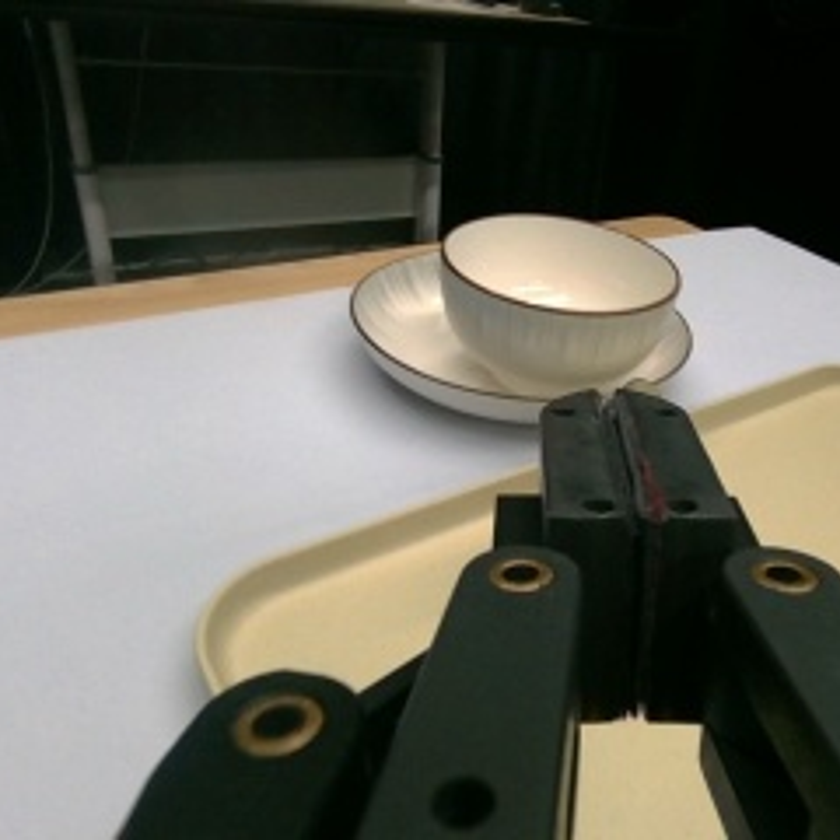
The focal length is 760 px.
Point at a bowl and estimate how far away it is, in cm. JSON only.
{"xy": [561, 288], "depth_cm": 40.5}
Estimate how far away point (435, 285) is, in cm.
45.3
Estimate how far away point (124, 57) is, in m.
1.462
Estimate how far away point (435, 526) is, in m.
0.291
